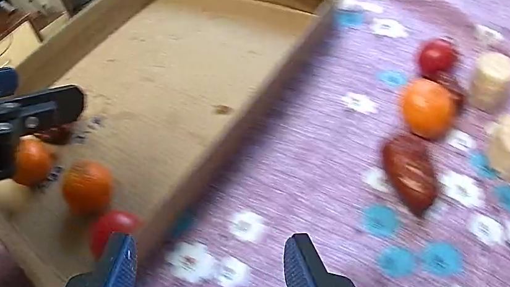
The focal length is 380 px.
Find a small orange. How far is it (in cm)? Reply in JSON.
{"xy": [426, 101], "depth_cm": 19.9}
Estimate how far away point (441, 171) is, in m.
0.195
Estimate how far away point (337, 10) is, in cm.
29.4
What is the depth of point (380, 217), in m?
0.188
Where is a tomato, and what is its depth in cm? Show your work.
Location: (112, 221)
Edges: (89, 245), (130, 213)
Apparent size = √((130 - 89)² + (245 - 213)²) = 52 px
Physical size ≈ 2.8 cm
Depth = focal length × physical size / apparent size = 380 × 2.8 / 52 = 20.5 cm
